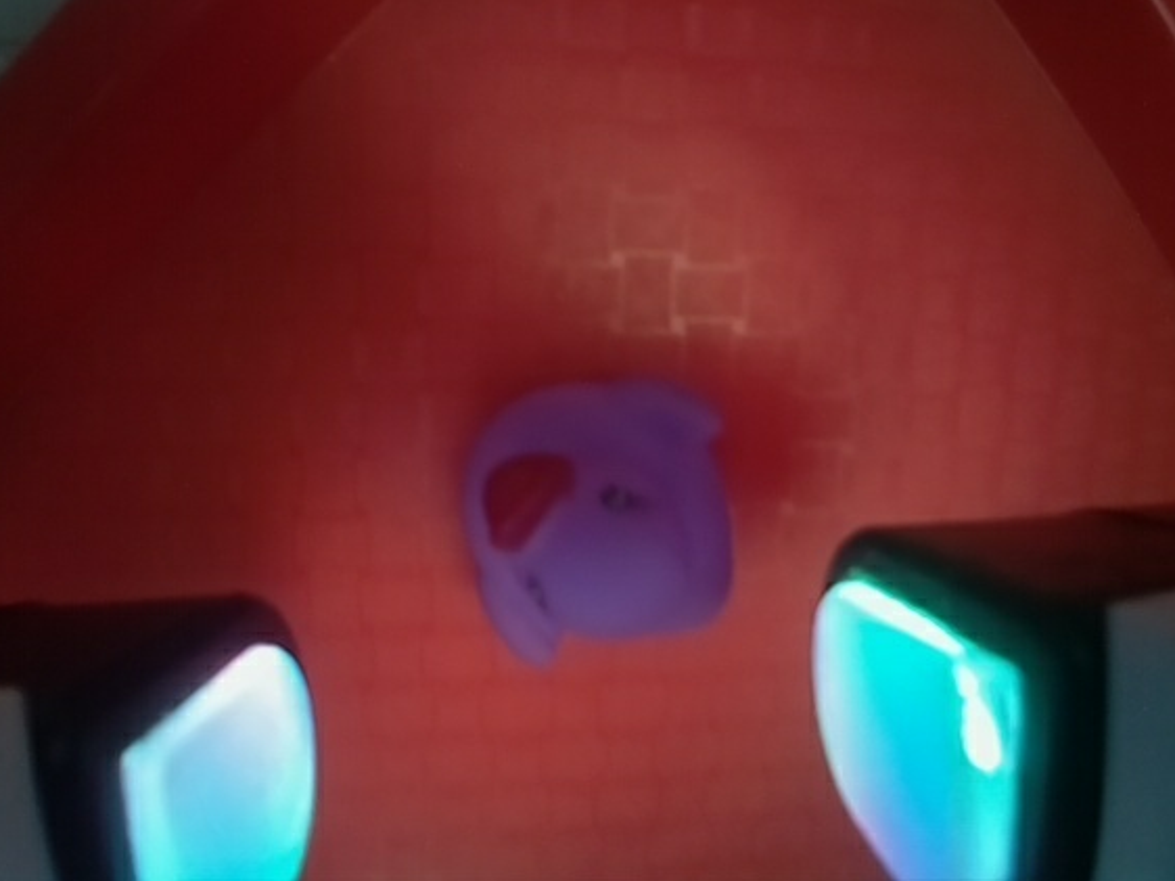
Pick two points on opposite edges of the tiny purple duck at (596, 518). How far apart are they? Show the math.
True size ≈ 2.9 cm
Endpoints: (584, 386), (608, 638)
Size in the image = √((608 − 584)² + (638 − 386)²) = 253 px
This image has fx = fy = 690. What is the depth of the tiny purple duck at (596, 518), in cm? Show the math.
Depth = focal length × true size ÷ size in the image = 690 × 2.9 ÷ 253 = 7.9 cm
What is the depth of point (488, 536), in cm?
7.7
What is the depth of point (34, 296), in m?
0.075
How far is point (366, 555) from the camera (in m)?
0.090
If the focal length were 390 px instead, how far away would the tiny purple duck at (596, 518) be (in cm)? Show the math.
Depth = focal length × true size ÷ size in the image = 390 × 2.9 ÷ 253 = 4.5 cm
